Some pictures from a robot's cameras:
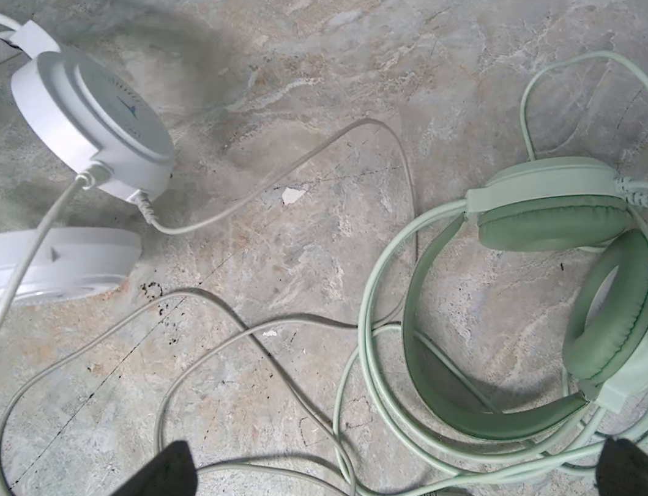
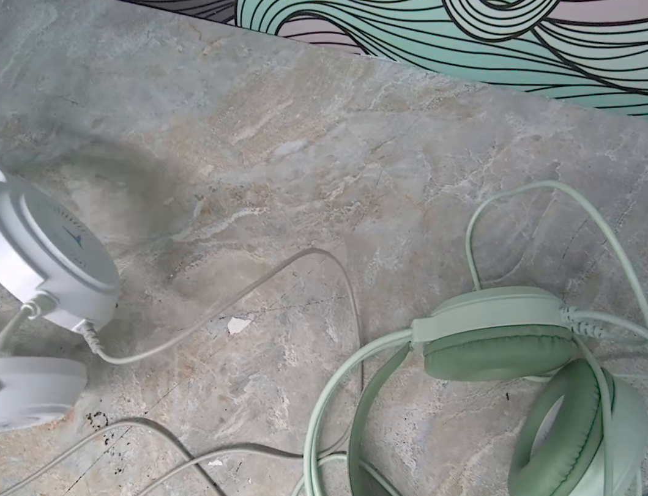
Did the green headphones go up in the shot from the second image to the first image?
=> yes
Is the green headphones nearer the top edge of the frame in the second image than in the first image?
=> no
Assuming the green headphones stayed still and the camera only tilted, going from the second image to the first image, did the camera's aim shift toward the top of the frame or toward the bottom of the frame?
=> toward the bottom of the frame
